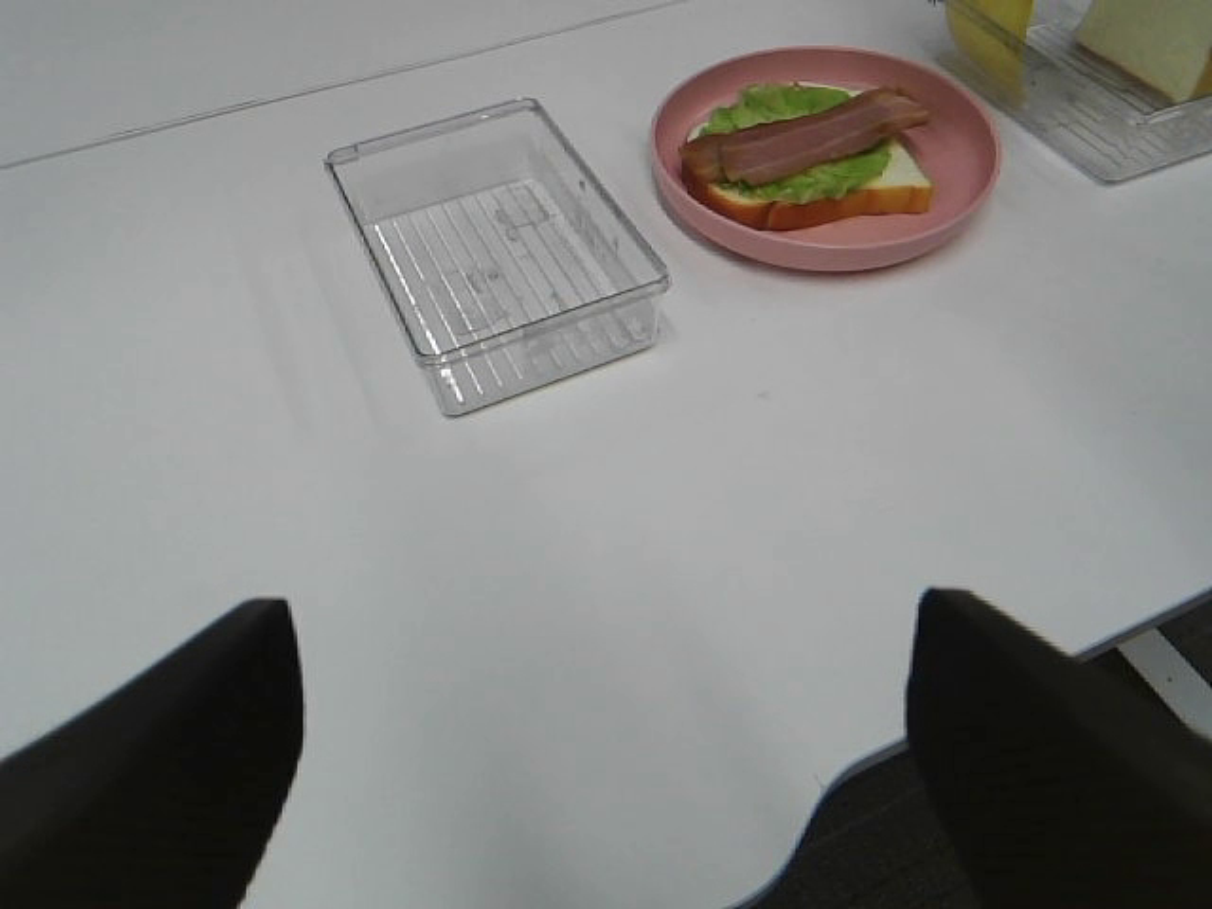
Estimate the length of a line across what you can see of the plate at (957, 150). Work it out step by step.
Real span ≈ 20.3 cm
Opposite edges: (654, 159), (998, 159)
Span in the image = 998 - 654 = 344 px
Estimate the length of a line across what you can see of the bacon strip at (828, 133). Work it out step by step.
Real span ≈ 14.9 cm
Opposite edges: (691, 171), (923, 107)
Span in the image = √((923 - 691)² + (171 - 107)²) = 241 px
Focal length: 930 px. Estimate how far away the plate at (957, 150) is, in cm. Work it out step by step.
Distance from the camera = focal length · real span / span in the image = 930 · 20.3 / 344 = 54.9 cm
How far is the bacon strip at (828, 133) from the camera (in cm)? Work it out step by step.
Distance from the camera = focal length · real span / span in the image = 930 · 14.9 / 241 = 57.5 cm
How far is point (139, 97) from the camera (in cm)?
68.1
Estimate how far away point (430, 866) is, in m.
0.336
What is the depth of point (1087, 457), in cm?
44.7
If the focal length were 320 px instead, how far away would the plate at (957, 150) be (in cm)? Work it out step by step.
Distance from the camera = focal length · real span / span in the image = 320 · 20.3 / 344 = 18.9 cm
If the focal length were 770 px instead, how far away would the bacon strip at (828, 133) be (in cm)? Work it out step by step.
Distance from the camera = focal length · real span / span in the image = 770 · 14.9 / 241 = 47.6 cm
